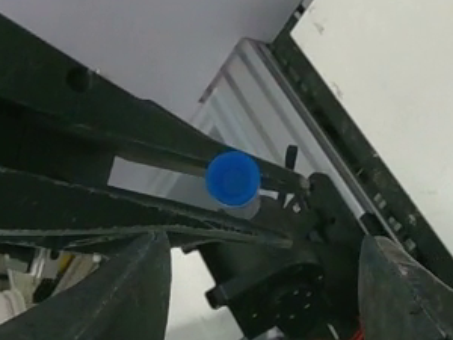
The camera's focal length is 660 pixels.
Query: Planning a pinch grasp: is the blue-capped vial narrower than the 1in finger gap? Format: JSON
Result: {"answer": true}
